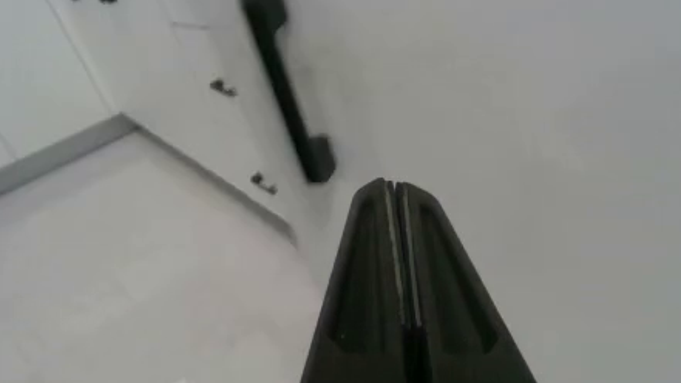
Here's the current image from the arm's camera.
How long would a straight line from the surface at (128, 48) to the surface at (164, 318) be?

78.0 cm

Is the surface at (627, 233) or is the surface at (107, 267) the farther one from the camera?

the surface at (107, 267)

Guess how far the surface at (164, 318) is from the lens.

119.2 cm

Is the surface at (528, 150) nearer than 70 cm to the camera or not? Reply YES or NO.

YES

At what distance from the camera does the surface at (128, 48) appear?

147.3 cm

